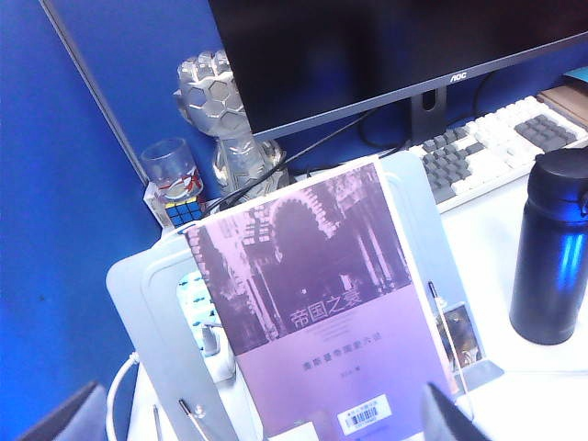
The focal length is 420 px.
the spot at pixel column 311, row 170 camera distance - 0.817 m.
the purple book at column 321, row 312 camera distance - 0.315 m.
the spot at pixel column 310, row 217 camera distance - 0.304 m.
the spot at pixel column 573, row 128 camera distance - 0.672 m.
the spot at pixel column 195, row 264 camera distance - 0.311 m.
